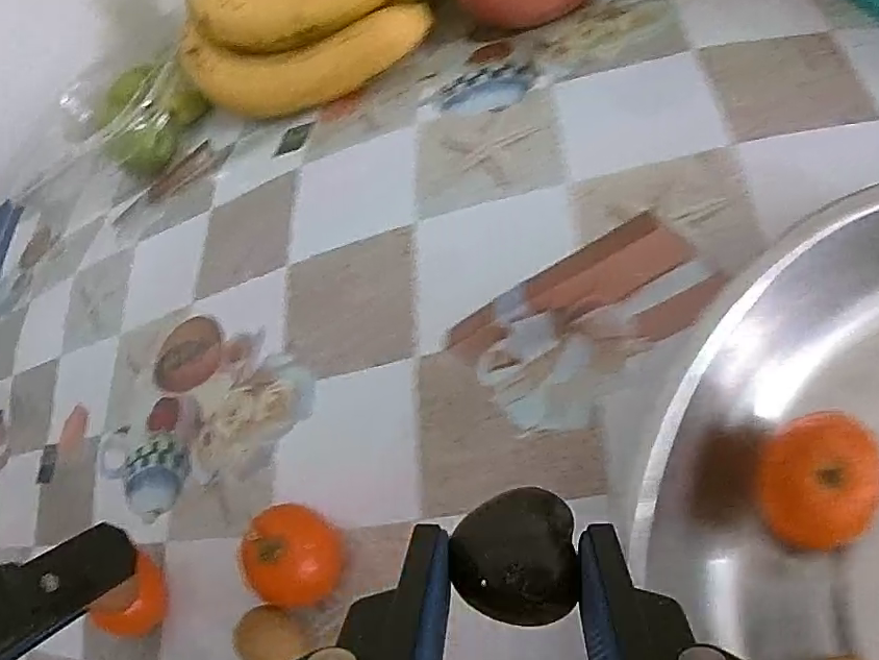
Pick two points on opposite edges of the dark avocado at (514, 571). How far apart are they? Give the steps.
True span ≈ 2.6 cm
Endpoints: (507, 492), (519, 627)
Span in pixels = √((519 − 507)² + (627 − 492)²) = 136 px
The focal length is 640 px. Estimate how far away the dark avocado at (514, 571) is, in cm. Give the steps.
Distance = focal length × true span / span in pixels = 640 × 2.6 / 136 = 12.2 cm
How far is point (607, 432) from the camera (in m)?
0.200
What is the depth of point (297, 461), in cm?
24.0
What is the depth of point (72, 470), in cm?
29.6
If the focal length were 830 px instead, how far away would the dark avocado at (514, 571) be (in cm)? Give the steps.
Distance = focal length × true span / span in pixels = 830 × 2.6 / 136 = 15.9 cm
